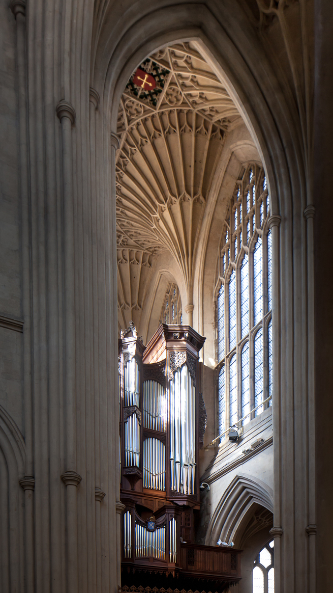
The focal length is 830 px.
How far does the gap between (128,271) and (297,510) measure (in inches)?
476

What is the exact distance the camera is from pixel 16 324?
10.4 metres

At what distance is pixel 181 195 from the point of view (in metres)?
20.2

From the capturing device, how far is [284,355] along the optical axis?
13.9 meters

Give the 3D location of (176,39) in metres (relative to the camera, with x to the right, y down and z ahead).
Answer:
(0.18, -4.55, 14.79)

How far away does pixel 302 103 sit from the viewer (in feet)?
48.3

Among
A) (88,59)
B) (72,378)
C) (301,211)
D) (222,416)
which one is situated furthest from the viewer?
(222,416)

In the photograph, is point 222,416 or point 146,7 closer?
point 146,7

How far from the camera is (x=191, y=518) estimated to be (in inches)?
637

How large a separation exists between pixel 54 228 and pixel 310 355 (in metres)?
4.87

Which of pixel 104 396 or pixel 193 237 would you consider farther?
pixel 193 237

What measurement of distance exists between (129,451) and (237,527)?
2668mm

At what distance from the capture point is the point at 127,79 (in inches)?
541

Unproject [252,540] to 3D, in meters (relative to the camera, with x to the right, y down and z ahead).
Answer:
(1.77, 5.02, 17.29)

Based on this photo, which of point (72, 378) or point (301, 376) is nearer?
point (72, 378)

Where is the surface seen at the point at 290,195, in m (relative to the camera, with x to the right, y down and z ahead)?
(2.19, -1.79, 14.81)

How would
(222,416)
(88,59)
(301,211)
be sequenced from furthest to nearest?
(222,416), (301,211), (88,59)

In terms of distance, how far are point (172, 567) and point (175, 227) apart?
30.2 ft

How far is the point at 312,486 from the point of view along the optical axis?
41.6ft

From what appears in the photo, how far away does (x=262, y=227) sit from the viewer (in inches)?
675

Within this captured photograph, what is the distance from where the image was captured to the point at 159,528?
14367mm

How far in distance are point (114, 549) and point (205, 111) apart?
37.1ft

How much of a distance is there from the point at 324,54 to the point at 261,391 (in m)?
12.2
